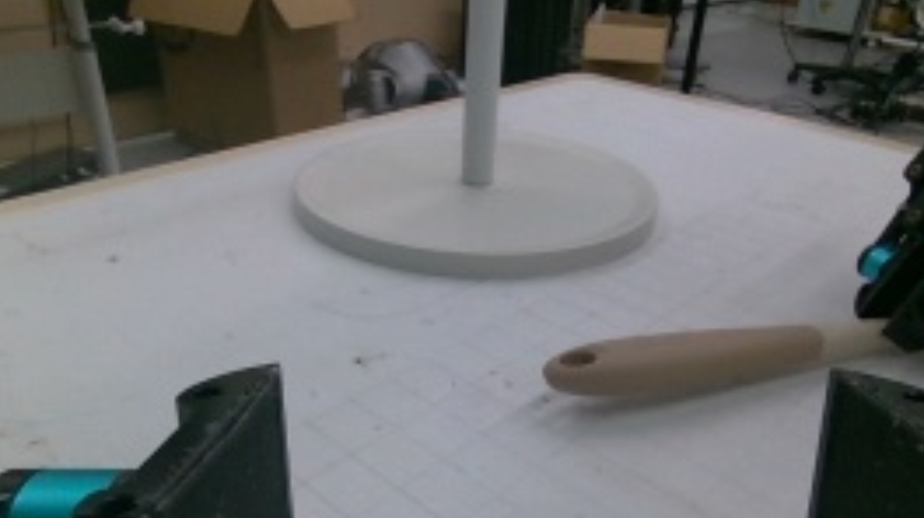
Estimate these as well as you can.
the handle near column 684, row 362 physical width	2.1 cm
